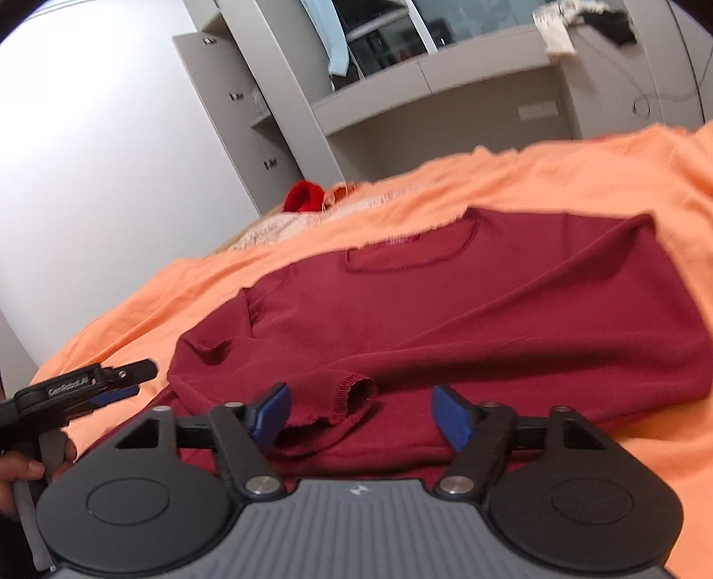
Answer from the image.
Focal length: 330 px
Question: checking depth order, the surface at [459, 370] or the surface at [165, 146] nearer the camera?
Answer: The surface at [459, 370].

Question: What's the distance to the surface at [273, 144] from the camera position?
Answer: 214 cm.

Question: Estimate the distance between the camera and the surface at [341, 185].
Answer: 132 cm.

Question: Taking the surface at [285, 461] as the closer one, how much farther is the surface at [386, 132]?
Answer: 195 cm.

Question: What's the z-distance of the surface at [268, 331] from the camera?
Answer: 36 cm.

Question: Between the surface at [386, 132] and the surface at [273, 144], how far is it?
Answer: 81 cm.

